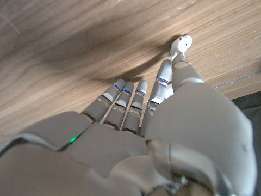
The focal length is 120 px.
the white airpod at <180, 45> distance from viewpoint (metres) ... 0.132
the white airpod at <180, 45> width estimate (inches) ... 0.6
